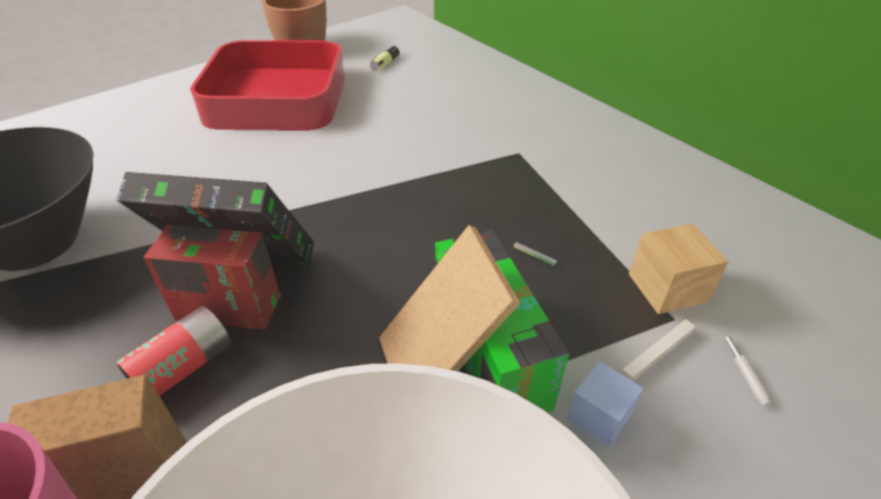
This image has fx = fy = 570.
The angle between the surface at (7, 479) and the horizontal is 85 degrees.
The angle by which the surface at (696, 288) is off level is 90 degrees.
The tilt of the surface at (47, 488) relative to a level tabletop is 85 degrees.
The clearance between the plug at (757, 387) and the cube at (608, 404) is 0.083 metres.
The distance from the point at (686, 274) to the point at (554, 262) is 0.100 metres.
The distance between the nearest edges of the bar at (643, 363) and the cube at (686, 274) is 0.015 metres.
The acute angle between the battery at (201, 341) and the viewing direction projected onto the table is 40 degrees.
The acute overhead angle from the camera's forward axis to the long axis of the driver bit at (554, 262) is 54 degrees.
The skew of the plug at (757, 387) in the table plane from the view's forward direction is 6 degrees.
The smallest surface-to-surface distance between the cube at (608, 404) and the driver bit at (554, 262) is 0.112 metres.
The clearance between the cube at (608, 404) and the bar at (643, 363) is 0.019 metres.
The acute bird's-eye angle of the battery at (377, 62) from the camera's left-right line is 62 degrees.
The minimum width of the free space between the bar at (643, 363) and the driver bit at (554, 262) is 0.099 metres.
